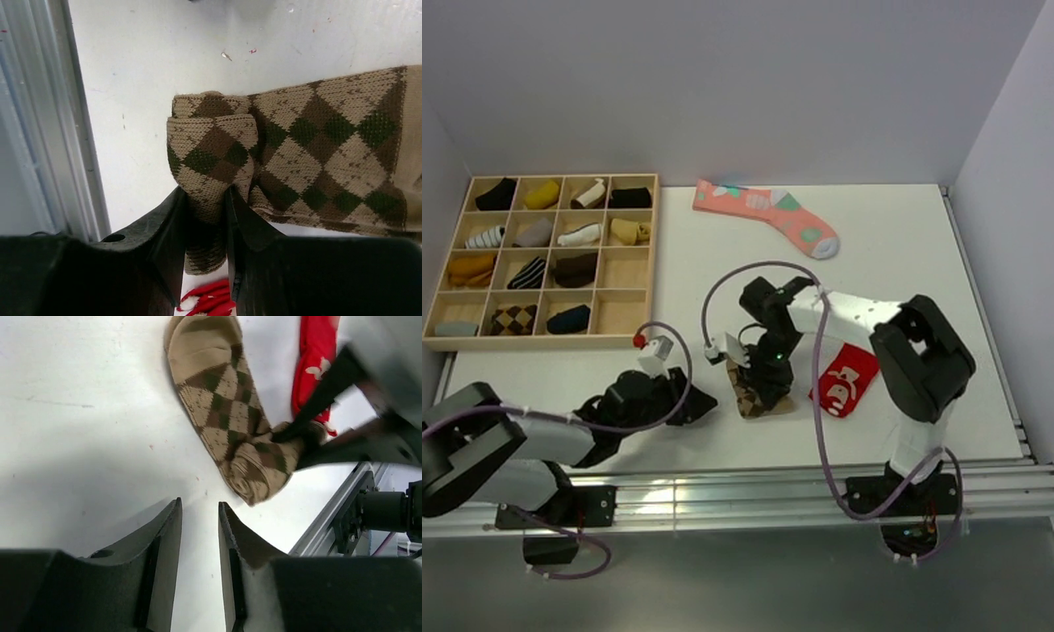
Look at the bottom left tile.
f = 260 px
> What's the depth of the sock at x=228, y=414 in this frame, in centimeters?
19.8 cm
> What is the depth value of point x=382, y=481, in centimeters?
56.9 cm
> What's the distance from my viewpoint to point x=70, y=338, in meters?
0.129 m
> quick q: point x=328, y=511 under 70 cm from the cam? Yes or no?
yes
